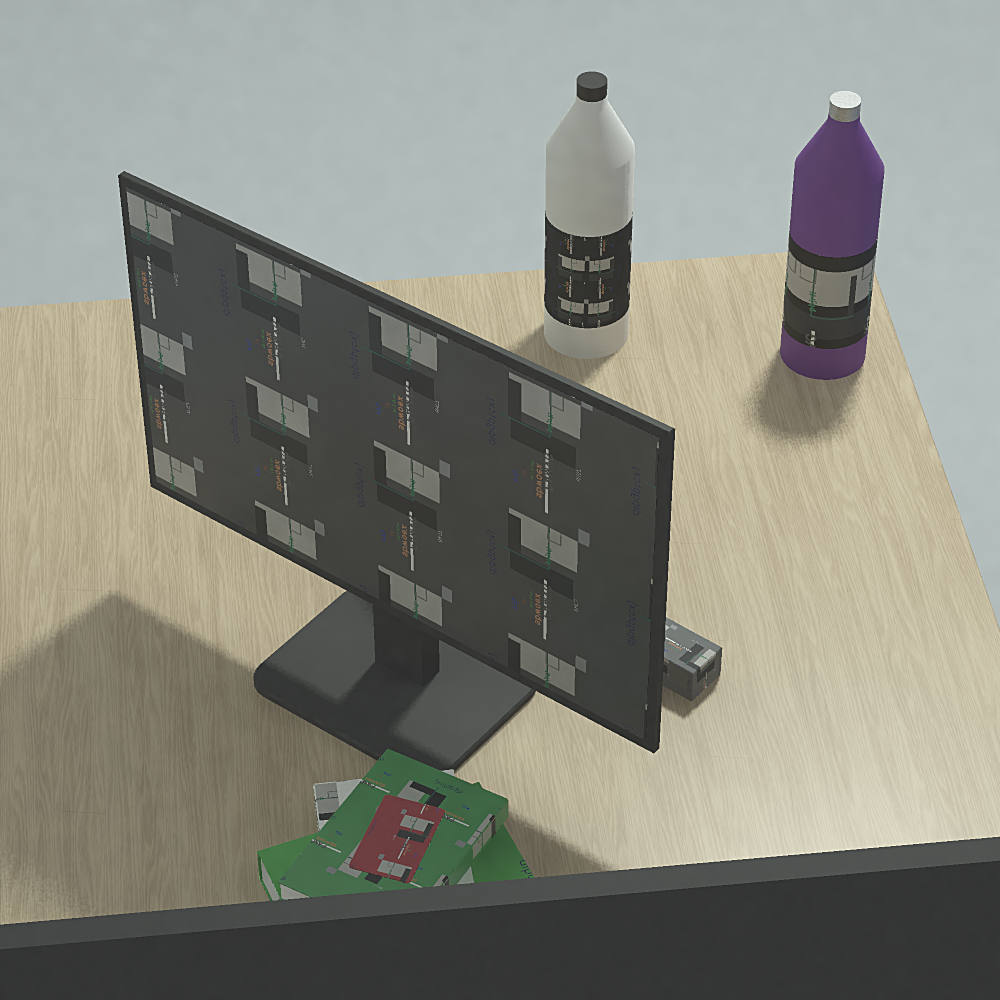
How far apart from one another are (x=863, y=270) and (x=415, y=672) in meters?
0.64

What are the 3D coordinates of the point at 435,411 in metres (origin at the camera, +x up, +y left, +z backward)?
(0.073, 0.053, -2.418)

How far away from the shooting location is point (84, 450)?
2.93m

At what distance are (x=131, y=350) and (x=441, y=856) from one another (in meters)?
0.84

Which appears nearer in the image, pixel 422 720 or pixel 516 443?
pixel 516 443

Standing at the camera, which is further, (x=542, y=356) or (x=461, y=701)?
(x=542, y=356)

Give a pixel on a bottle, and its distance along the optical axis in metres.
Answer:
(588, 226), 2.925 metres

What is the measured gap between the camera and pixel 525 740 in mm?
2627

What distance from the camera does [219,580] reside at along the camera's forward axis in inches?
109.63

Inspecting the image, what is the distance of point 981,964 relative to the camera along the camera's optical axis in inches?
76.40

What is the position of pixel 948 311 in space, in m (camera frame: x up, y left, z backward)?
(0.285, -0.679, -4.465)

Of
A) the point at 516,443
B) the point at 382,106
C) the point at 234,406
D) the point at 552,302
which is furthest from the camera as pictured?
the point at 382,106

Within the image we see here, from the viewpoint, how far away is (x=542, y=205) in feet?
15.33

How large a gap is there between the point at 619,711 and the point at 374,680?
0.28 metres

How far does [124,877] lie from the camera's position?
250.6 cm

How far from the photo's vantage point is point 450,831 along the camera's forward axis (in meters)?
2.44

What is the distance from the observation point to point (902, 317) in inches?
175.35

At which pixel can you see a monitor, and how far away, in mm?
[402,491], 2505 mm

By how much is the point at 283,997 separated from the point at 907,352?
105.18 inches
